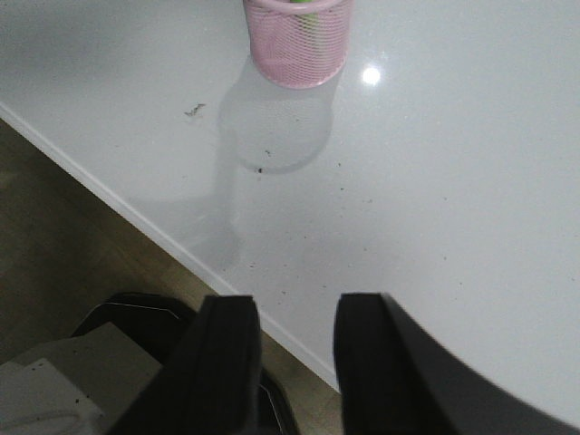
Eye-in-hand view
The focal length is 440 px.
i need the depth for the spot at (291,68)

34.2cm

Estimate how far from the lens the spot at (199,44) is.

37.9cm

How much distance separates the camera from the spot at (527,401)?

29.6cm

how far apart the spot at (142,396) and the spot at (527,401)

29.9cm

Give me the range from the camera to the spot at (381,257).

32.6cm

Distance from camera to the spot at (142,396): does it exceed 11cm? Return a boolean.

false

